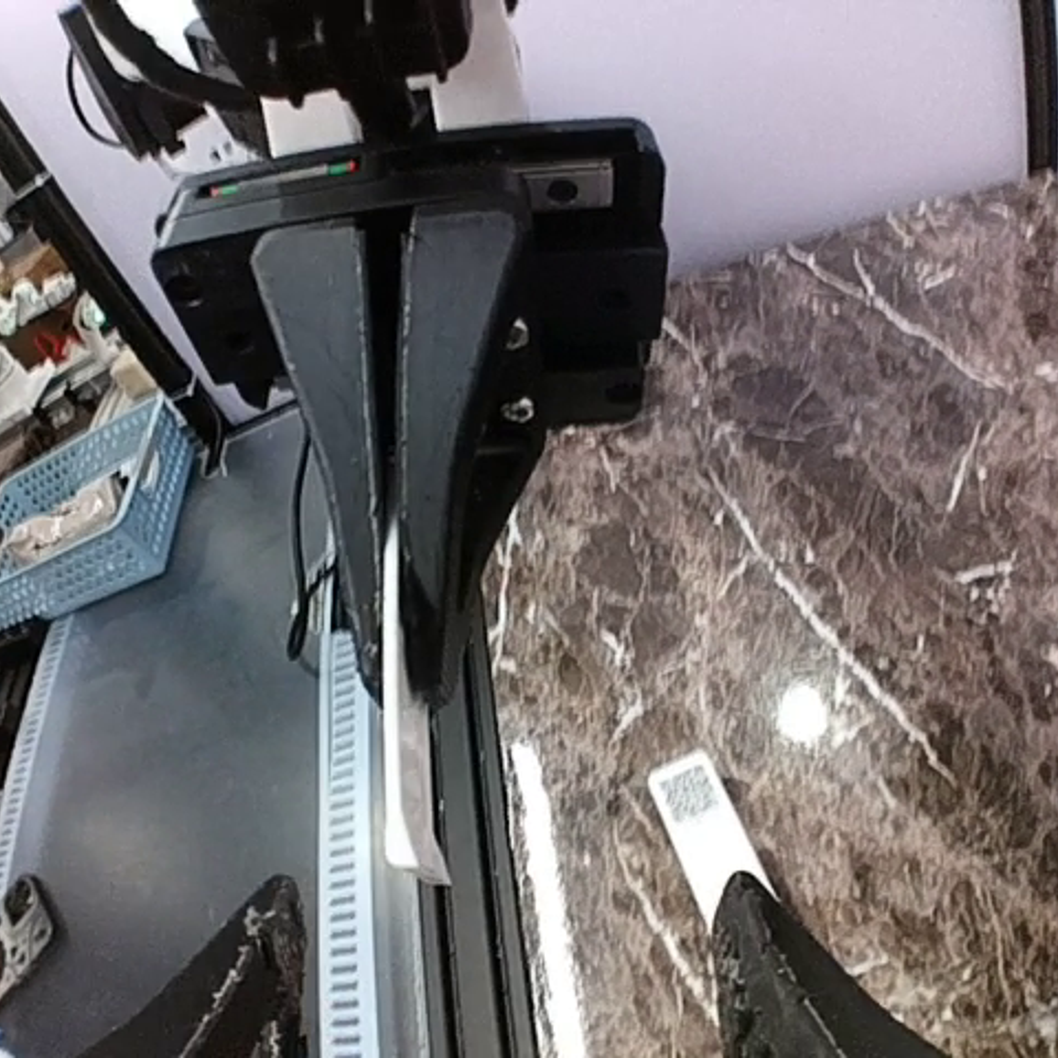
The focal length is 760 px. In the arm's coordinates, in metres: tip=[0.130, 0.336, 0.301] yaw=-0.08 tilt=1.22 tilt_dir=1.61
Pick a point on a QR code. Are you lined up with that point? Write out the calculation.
QR code: at (691, 794)
Going straight down, the gripper lands at: (711, 1038)
Error right in the image ≈ 0.005 m, ignoring height (the point only appears left of the landing spot because of the viewpoint)
Error up in the image ≈ 0.125 m
Image right, in the arm's axes = (cos(yaw), sin(yaw)) = (cos(-0.08), sin(-0.08)) = (0.997, -0.080)
Image up, in the arm's axes = (-sin(yaw), cos(yaw)) = (0.080, 0.997)
Move = error right × image right + error up × image up = 0.005 × (0.997, -0.080) + 0.125 × (0.080, 0.997) = (0.015, 0.124) m
Target = tip + move = (0.130, 0.336) + (0.015, 0.124) = (0.145, 0.460) m
Distance to move = √(0.015² + 0.124²) = 0.125 m
Lined up (within 0.02 m)? 0.125 ≥ 0.02, so no
